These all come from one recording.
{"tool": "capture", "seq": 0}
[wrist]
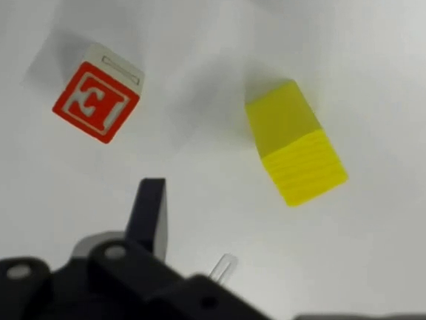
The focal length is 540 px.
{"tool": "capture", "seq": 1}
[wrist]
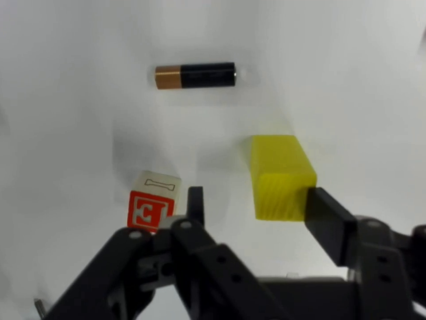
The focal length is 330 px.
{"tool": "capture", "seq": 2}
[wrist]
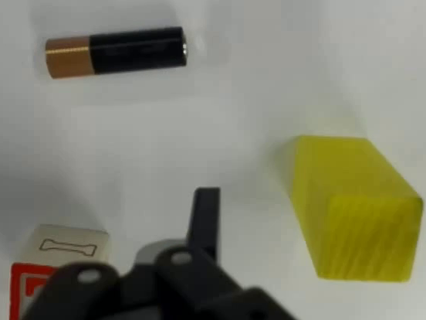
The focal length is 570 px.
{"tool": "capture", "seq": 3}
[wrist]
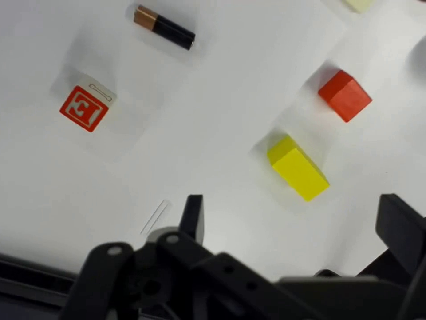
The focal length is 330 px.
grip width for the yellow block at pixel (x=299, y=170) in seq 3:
3.0 centimetres.
